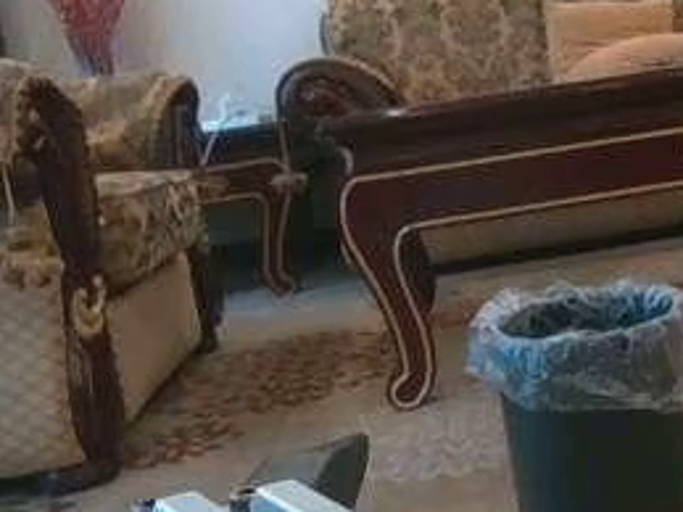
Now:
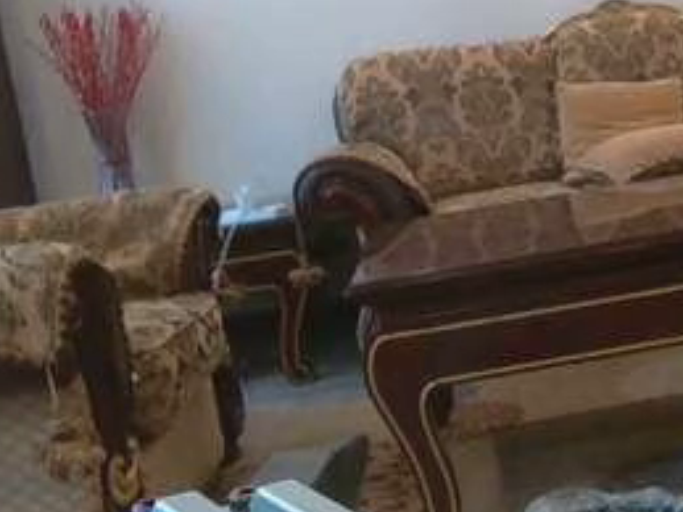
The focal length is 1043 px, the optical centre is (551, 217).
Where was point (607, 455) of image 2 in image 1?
hidden
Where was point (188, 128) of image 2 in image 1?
[173, 51]
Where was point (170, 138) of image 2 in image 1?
[155, 61]
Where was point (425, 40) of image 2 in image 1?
out of view
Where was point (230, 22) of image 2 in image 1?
out of view
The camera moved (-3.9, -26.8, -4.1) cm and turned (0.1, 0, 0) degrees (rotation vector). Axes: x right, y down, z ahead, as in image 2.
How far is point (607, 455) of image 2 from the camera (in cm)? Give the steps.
Match in image 1: hidden, so can't triangulate
Estimated depth ≈ 221.7 cm
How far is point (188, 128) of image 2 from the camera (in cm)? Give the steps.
Match in image 1: (173, 51)
Lens distortion: small
Without the rotation = (173, 51) rotated by (-0.1, 0, 0) degrees = (173, 53)
Parallax in y = 53 - 128 = -75 px
Pixels from centre = 53 - 217 = -164 px
Depth = (focal length × move down - pixels from centre × move ahead) / parallax = (1043 × (-26.8) - (-164) × (-4.1)) / (-75) = (-27952.4 - 672.4) / (-75) = -28624.8 / (-75) = 381.7 cm
